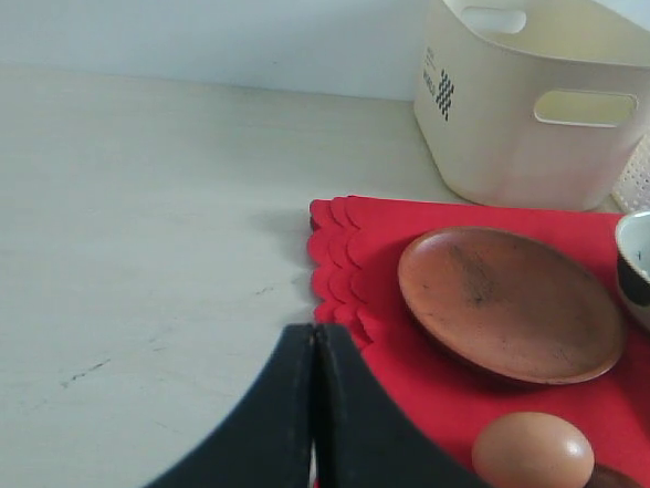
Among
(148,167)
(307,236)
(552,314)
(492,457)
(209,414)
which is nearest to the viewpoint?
(492,457)

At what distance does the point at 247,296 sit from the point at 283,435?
0.987 ft

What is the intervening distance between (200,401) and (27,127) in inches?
14.31

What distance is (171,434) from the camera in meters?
0.289

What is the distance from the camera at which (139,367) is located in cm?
31.9

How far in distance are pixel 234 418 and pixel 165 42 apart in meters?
0.613

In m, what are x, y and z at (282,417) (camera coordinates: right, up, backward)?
(-0.006, -0.025, -0.080)

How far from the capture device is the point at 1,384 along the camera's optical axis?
30.2 centimetres

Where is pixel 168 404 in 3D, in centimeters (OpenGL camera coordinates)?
(-8.6, -8.8, -30.3)

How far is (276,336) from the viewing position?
1.139 feet

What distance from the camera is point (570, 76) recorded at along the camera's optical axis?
0.398 metres

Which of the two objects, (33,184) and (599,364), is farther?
(33,184)

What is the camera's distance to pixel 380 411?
8.3 centimetres

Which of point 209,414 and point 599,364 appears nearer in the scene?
point 209,414

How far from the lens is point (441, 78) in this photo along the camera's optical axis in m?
0.505

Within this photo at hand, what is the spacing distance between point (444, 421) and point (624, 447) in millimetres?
96

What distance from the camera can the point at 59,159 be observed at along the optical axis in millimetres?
481

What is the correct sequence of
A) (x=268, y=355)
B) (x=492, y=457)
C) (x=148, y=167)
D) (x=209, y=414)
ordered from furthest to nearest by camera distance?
(x=148, y=167), (x=268, y=355), (x=209, y=414), (x=492, y=457)

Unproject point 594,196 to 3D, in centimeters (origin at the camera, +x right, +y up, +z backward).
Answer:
(23.9, 4.3, -49.1)

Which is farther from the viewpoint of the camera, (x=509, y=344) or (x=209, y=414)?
(x=509, y=344)

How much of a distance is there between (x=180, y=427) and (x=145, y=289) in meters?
0.110

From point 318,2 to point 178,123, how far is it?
20.2cm

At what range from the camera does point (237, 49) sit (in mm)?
616
